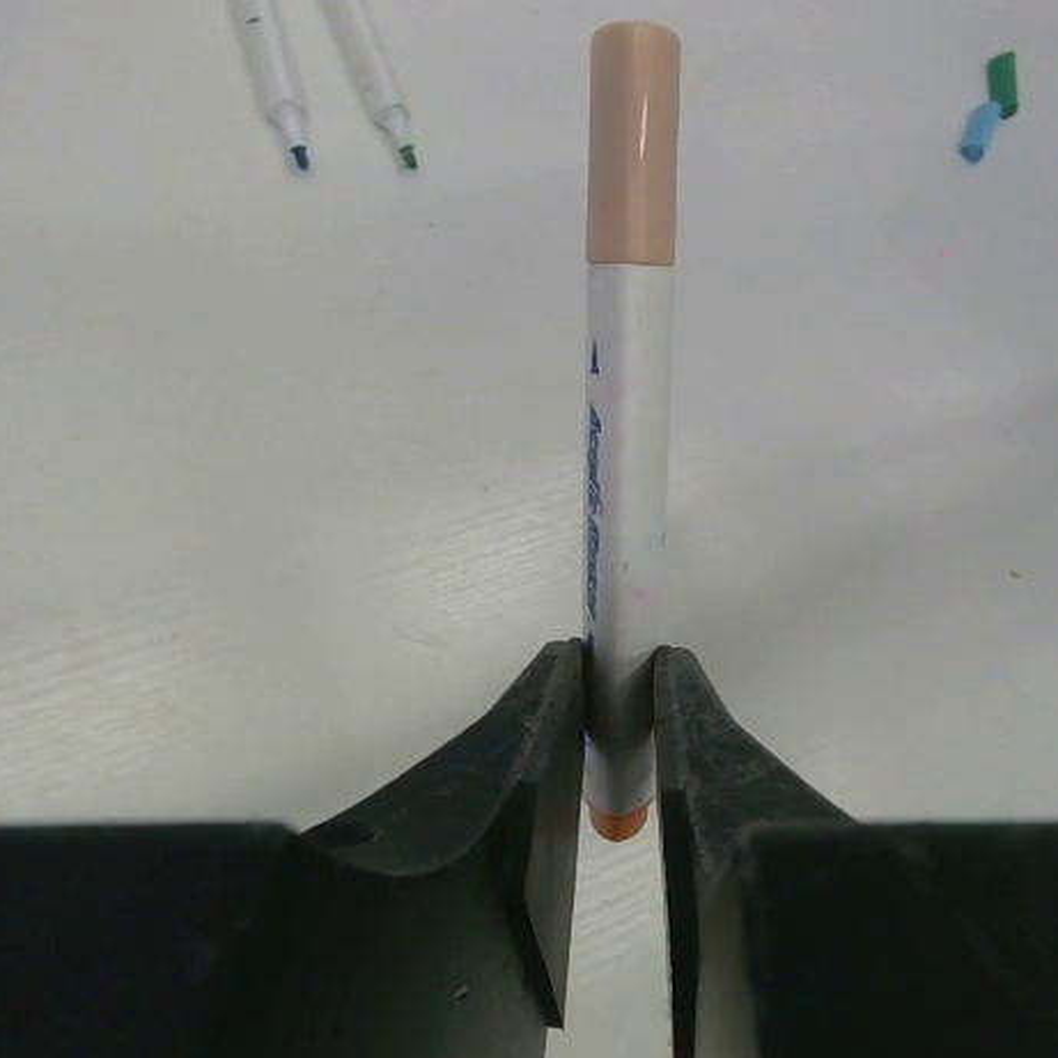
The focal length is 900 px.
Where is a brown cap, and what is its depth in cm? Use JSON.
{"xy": [636, 56], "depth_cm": 11.7}
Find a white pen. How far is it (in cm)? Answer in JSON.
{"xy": [278, 81], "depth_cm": 29.3}
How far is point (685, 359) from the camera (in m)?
0.35
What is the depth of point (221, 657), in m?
0.26
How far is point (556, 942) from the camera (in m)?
0.10
